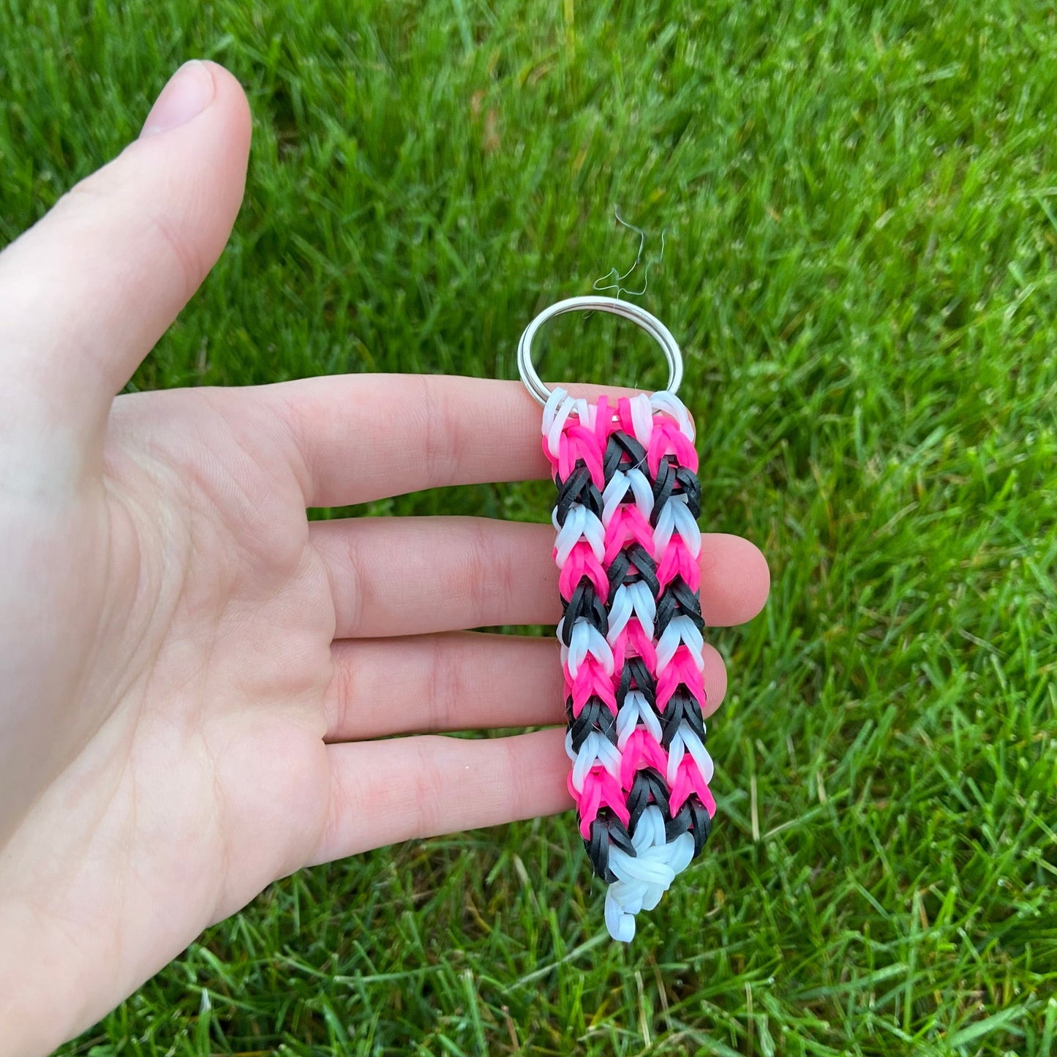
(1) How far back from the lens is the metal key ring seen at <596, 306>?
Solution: 26.5cm or so.
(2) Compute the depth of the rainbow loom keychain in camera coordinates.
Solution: Roughly 24.7cm.
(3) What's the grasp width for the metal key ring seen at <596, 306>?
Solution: Approximately 2.7cm.
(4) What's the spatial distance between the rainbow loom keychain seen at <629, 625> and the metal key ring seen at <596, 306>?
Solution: 5.8cm or so.
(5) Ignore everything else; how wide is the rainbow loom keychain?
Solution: About 2.3cm, judging by the image.
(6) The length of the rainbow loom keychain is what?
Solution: I make the rainbow loom keychain about 10.4cm.
